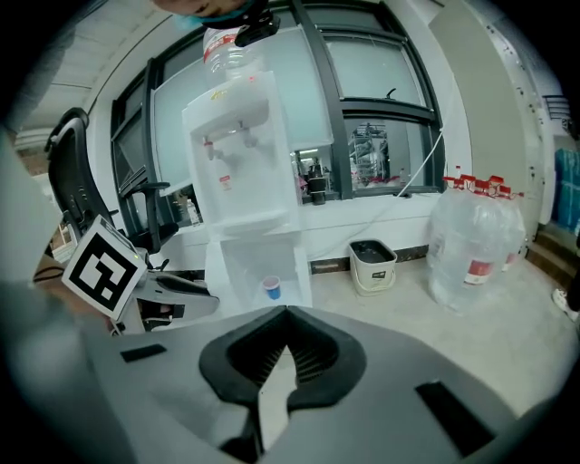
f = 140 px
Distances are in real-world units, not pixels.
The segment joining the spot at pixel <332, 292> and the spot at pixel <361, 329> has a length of 62.1 cm.
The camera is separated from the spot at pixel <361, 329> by 6.8 cm.
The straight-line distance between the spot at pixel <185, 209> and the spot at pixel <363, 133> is 174.5 cm.
